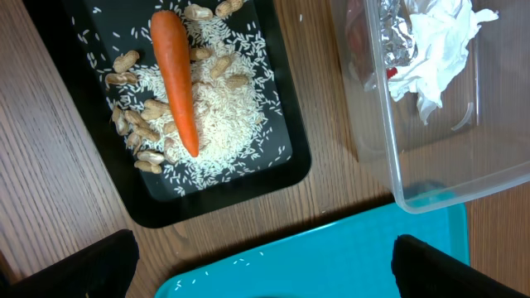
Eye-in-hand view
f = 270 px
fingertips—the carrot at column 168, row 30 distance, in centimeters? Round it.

21 cm

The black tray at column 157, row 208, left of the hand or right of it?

left

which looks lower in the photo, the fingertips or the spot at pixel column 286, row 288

the spot at pixel column 286, row 288

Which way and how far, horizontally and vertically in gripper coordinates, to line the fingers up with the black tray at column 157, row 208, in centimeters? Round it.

left 12 cm, down 11 cm

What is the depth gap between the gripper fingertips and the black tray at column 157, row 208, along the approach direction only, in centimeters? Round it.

16 cm

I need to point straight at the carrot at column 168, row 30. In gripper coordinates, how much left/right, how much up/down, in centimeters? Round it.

left 8 cm, up 6 cm

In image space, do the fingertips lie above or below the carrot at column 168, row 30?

below

